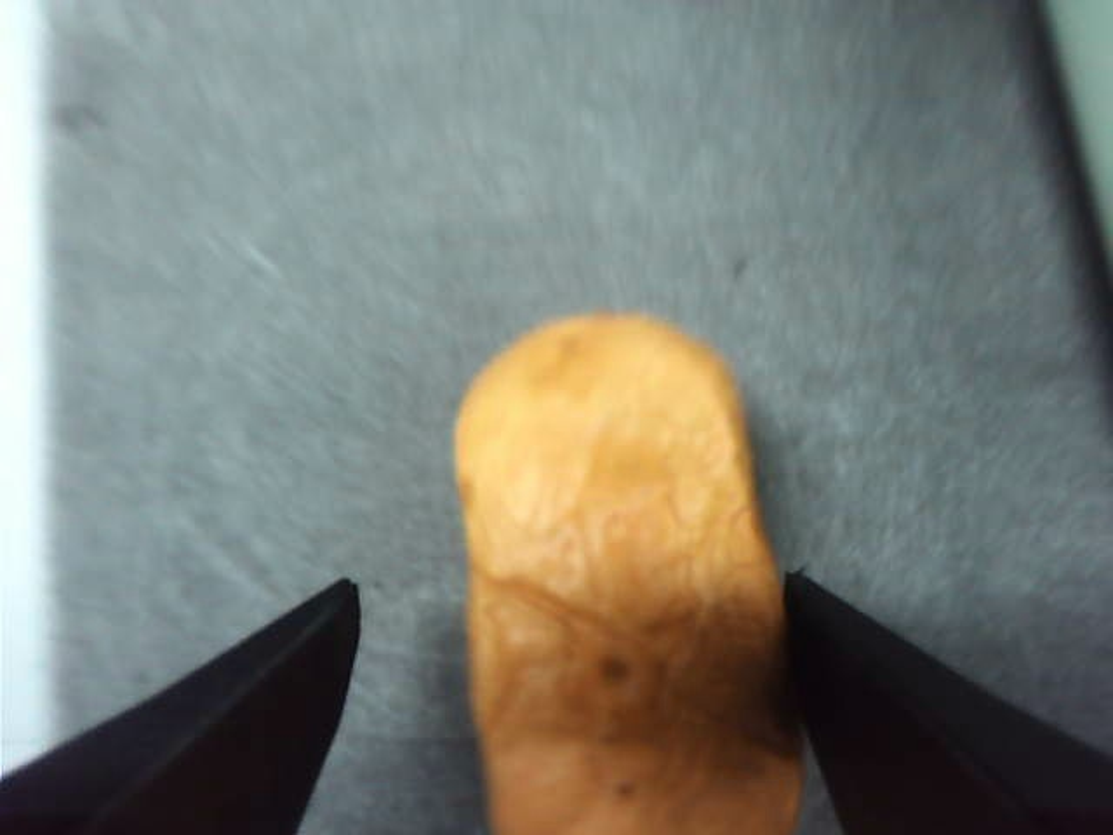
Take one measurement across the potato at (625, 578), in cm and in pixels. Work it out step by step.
Physical size ≈ 4.1 cm
Edges: (469, 590), (776, 568)
Size in the image = sqrt((776 - 469)^2 + (590 - 568)^2) = 308 px
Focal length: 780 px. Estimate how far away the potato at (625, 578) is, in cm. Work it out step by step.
Depth = focal length * physical size / size in the image = 780 * 4.1 / 308 = 10.4 cm
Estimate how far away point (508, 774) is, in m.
0.10
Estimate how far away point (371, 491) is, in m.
0.15
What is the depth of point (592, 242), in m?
0.17
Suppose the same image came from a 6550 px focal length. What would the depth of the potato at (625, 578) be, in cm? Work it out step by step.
Depth = focal length * physical size / size in the image = 6550 * 4.1 / 308 = 87.2 cm
